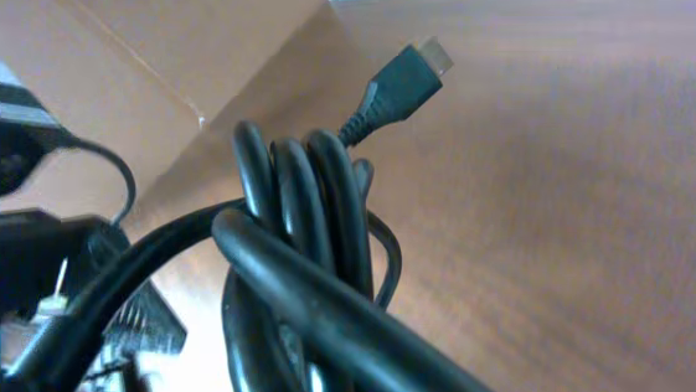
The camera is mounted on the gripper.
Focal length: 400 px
Quick one: the spot at <517, 179> or the spot at <302, 240>, which is farther out from the camera? -> spot at <517, 179>
What's the depth to the spot at <511, 194> (millimetres)? -> 366
With the spot at <206, 365> as zero, what's the depth of the spot at <285, 39> (millimetres)? -> 484
